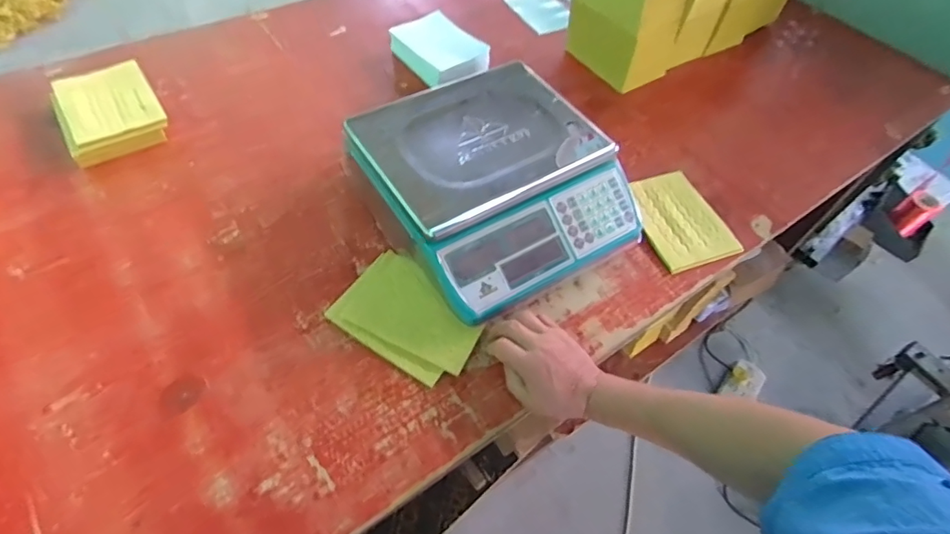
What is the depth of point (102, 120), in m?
0.73
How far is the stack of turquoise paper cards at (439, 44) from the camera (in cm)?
89.1
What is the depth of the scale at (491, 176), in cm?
68.0
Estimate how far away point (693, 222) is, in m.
0.73
